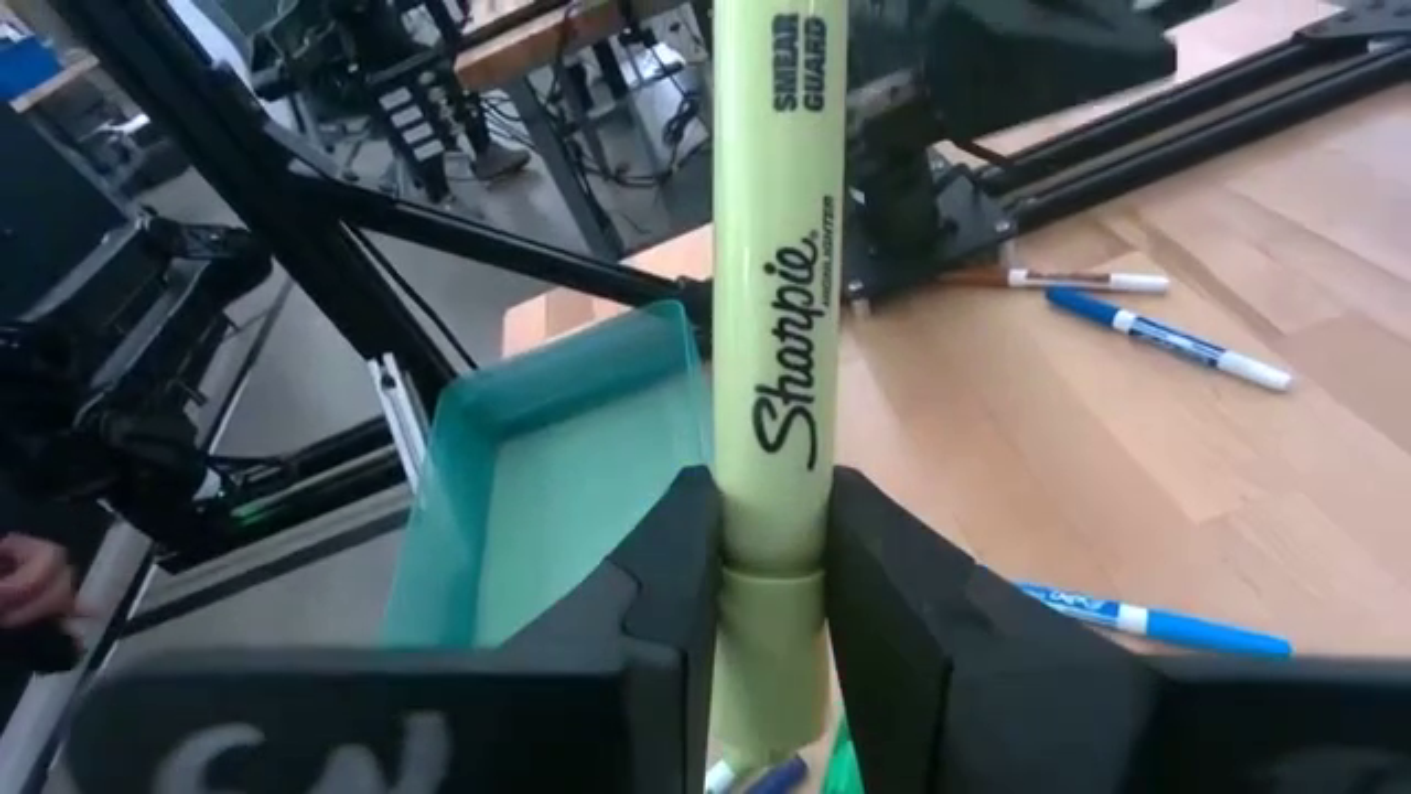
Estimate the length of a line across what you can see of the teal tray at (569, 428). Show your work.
Actual span ≈ 25.8 cm
Opposite edges: (388, 604), (687, 321)
Span in the image = sqrt((687 - 388)^2 + (604 - 321)^2) = 412 px
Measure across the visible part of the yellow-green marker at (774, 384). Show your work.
Actual span ≈ 1.6 cm
Opposite edges: (715, 384), (834, 385)
Span in the image = sqrt((834 - 715)^2 + (385 - 384)^2) = 119 px
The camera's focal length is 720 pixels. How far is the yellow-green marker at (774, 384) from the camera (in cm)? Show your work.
Distance = focal length * actual span / span in the image = 720 * 1.6 / 119 = 9.7 cm
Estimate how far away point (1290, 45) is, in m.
0.52
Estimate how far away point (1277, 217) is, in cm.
43.6
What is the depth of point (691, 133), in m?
2.47
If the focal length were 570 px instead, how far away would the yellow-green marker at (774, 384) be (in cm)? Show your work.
Distance = focal length * actual span / span in the image = 570 * 1.6 / 119 = 7.7 cm
